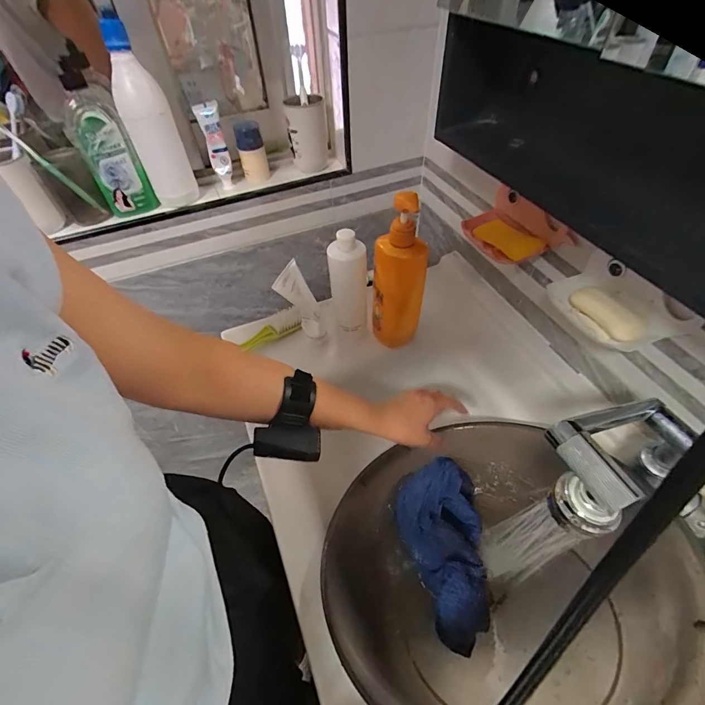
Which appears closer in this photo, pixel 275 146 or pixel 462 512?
pixel 462 512

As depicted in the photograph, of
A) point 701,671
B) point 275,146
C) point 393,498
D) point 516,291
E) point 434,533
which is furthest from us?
point 275,146

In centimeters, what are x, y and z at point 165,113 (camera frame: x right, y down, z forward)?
(-30.3, -38.7, 60.3)

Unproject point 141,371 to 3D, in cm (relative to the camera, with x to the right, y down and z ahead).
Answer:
(-18.0, 1.6, 31.7)

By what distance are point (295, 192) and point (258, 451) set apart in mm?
562

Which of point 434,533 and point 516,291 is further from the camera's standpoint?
point 516,291

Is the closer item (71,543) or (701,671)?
(71,543)

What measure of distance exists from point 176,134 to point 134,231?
0.185 meters

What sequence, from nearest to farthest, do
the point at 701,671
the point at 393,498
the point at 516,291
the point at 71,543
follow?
the point at 71,543
the point at 701,671
the point at 393,498
the point at 516,291

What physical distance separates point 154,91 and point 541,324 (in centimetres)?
73.4

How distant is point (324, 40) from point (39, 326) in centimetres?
71.6

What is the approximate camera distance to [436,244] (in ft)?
3.058

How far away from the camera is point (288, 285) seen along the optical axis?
1.929 feet

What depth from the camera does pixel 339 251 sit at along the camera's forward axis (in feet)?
1.849

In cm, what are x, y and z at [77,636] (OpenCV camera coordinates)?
(-11.7, 12.1, 15.9)

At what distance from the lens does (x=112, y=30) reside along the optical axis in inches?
20.35

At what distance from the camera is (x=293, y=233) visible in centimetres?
82.3

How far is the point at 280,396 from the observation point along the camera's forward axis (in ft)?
1.330

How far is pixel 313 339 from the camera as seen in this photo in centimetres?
67.4

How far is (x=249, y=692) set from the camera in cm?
31.7

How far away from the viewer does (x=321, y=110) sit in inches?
28.52

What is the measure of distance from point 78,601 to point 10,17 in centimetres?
139.4

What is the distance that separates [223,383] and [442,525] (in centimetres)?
33.7
